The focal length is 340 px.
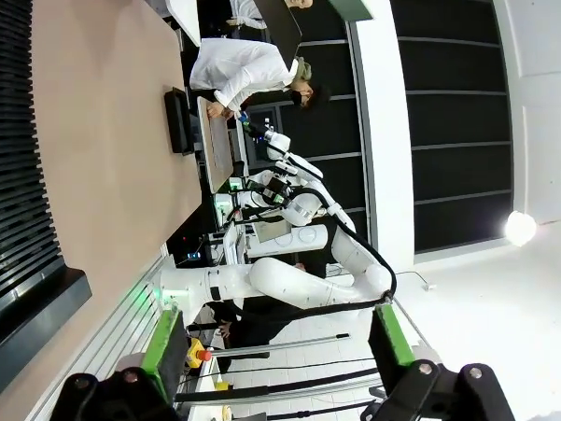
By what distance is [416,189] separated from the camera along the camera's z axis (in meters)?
5.074

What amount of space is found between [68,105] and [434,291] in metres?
4.810

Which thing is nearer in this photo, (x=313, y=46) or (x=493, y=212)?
(x=313, y=46)

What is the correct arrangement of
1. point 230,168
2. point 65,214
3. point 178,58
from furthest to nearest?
point 230,168 → point 178,58 → point 65,214

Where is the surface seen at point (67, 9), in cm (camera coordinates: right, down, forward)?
(-29.9, -28.5, 34.8)

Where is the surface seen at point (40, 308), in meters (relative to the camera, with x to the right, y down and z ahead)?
(-0.202, 0.081, 0.225)

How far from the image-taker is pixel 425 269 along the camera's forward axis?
16.567 feet

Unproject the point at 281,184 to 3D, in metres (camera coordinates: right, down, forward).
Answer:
(0.003, -0.087, 1.128)

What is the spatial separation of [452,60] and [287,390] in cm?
546.7

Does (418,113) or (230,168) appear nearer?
(230,168)

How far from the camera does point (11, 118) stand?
23.3 centimetres

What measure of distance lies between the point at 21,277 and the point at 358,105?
16.398ft

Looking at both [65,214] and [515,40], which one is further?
[515,40]

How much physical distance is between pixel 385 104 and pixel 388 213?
5.316ft

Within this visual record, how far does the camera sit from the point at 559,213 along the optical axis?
395.7 cm

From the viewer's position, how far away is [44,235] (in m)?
0.274

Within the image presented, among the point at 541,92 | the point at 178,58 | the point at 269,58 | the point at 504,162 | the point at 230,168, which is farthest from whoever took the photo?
the point at 504,162

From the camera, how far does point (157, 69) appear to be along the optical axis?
2.531 feet

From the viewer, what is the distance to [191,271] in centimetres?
102.1

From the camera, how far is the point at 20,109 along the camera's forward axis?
247 mm

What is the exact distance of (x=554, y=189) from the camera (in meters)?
4.007

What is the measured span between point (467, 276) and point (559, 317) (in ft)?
5.597

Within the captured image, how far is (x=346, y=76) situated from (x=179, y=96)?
430.5 centimetres
